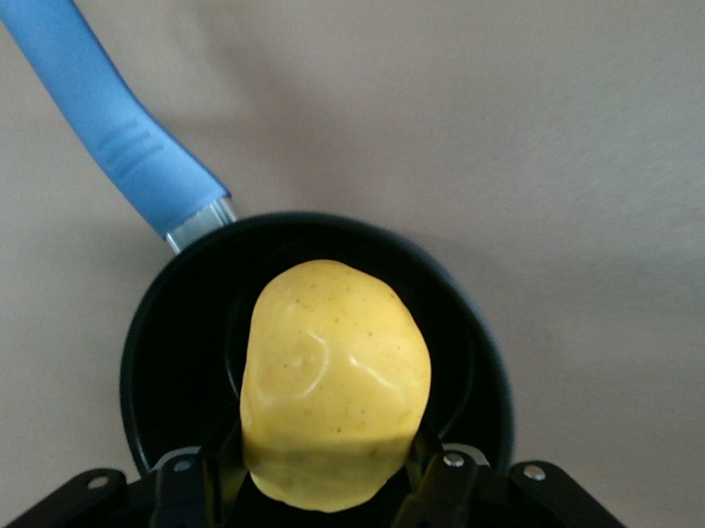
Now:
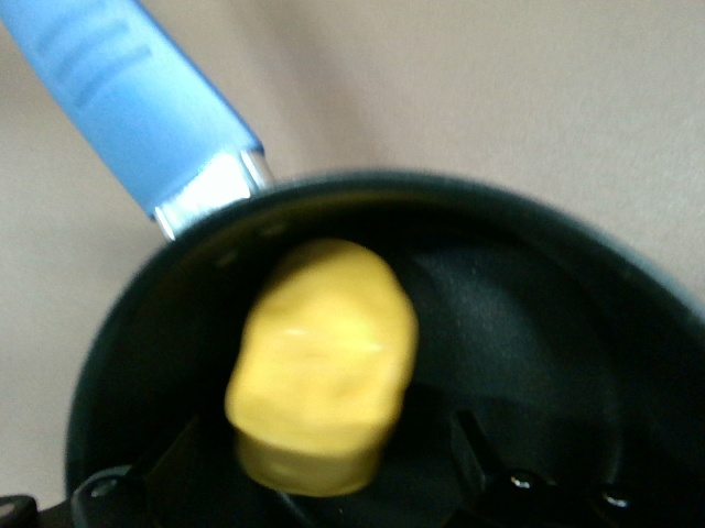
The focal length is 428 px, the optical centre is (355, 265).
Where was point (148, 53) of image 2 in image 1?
[161, 148]
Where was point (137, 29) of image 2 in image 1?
[155, 135]
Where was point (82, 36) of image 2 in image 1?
[123, 140]
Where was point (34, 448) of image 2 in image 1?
[62, 411]
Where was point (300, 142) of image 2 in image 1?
[254, 175]
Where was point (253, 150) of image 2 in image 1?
[225, 196]
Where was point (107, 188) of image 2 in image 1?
[112, 210]
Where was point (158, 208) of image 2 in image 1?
[168, 233]
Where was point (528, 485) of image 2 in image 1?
on the gripper
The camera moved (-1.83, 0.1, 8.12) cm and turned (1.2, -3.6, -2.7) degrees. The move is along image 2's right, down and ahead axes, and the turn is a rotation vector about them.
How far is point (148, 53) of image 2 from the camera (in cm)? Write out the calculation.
In image 1: (161, 148)
Lens distortion: small
Corrected for the turn = (161, 148) rotated by (-1.2, 3.6, 2.7) degrees = (199, 152)
Parallax in y = 152 - 53 = 99 px
Pixels from centre = 152 - 265 = -113 px
Depth = (focal length * move down - pixels from centre * move ahead) / parallax = (428 * 0.1 - (-113) * 8.12) / 99 = (42.8 - (-917.56)) / 99 = 960.36 / 99 = 9.7 cm
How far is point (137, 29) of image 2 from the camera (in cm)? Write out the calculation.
In image 1: (155, 135)
Lens distortion: small
Corrected for the turn = (155, 135) rotated by (-1.2, 3.6, 2.7) degrees = (194, 140)
Parallax in y = 140 - 29 = 111 px
Pixels from centre = 140 - 265 = -125 px
Depth = (focal length * move down - pixels from centre * move ahead) / parallax = (428 * 0.1 - (-125) * 8.12) / 111 = (42.8 - (-1015)) / 111 = 1057.8 / 111 = 9.5 cm
